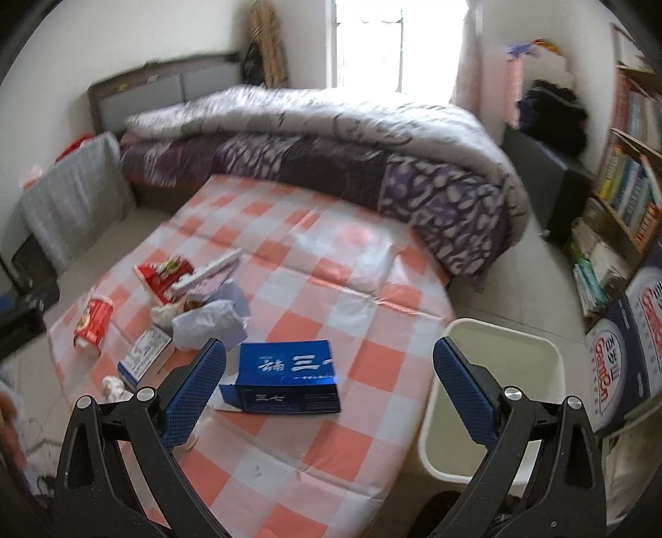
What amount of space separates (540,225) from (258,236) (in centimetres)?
126.2

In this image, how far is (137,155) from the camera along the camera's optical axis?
867mm

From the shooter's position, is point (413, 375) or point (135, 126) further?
point (135, 126)

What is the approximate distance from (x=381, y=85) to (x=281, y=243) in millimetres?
2436

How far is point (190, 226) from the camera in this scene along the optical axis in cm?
48.4

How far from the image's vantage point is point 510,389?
6.2cm

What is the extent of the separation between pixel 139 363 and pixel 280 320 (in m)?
0.209

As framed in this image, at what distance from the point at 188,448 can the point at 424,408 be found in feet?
0.883

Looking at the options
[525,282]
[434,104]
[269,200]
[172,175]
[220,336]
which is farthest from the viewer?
[434,104]

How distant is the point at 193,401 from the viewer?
0.074 metres

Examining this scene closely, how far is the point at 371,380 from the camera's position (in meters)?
0.269

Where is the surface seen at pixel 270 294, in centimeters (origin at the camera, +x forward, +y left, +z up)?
(36.0, 8.7, -3.4)

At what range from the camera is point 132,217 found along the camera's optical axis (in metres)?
1.061

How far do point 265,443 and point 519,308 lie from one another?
2.560 ft

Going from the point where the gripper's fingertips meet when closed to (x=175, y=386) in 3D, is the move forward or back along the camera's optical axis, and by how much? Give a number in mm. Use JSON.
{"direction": "back", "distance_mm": 60}

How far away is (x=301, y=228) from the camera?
465 millimetres

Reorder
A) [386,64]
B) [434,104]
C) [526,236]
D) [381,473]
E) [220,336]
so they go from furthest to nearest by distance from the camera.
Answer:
[386,64], [434,104], [526,236], [220,336], [381,473]

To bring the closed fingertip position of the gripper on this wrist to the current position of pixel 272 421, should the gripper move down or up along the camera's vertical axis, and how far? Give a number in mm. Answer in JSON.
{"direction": "down", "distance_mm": 124}

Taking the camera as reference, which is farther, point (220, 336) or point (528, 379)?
point (528, 379)

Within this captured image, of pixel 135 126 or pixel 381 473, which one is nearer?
pixel 381 473

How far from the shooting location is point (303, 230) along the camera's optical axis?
0.461 m

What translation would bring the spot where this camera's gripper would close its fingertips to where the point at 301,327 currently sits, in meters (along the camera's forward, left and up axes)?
(0.192, 0.040, -0.036)

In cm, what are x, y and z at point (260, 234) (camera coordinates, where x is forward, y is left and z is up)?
(45.1, 12.9, 6.6)

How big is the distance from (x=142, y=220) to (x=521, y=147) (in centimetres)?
232.2

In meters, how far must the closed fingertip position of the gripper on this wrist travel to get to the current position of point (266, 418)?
0.177

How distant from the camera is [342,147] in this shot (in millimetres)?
559

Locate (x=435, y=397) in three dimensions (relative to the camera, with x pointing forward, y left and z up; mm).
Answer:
(245, -117, -142)
